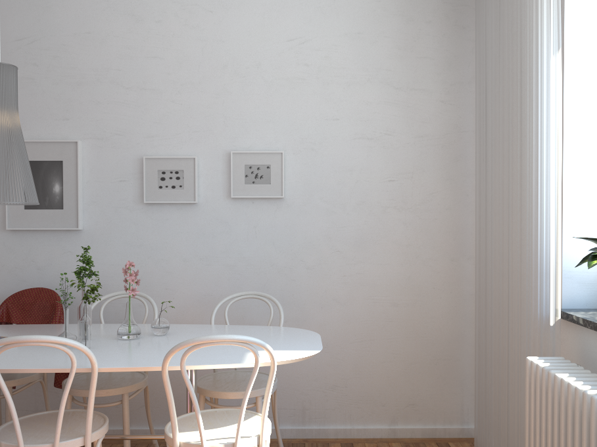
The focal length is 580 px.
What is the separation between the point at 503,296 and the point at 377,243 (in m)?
0.87

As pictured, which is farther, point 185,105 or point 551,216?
point 185,105

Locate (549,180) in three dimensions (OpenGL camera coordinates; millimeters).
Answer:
(1006, 171, -2327)

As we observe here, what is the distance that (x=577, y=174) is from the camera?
2.38 m

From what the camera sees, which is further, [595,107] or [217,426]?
[595,107]

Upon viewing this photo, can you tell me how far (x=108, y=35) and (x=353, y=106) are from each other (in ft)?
4.93

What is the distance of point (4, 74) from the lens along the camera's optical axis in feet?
8.04

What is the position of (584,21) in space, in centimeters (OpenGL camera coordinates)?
(116, 82, -238)

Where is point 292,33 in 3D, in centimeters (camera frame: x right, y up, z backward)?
(-3, 113, -348)

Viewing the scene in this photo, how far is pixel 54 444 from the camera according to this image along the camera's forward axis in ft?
6.62

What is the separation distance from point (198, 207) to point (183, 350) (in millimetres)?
1292

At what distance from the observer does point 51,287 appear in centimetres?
348

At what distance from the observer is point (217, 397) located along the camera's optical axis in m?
2.66

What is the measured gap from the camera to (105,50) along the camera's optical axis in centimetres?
348

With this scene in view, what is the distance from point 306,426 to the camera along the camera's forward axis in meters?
3.48

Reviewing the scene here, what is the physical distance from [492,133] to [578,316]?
1153mm

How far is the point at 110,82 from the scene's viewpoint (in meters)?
3.48

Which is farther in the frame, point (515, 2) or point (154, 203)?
point (154, 203)

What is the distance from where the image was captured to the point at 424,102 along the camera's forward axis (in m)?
3.48

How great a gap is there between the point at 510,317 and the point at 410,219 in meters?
0.94

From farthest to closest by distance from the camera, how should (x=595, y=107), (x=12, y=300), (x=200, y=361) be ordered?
1. (x=12, y=300)
2. (x=595, y=107)
3. (x=200, y=361)

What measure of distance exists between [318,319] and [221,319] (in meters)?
0.58

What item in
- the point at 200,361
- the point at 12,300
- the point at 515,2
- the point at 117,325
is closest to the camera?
the point at 200,361
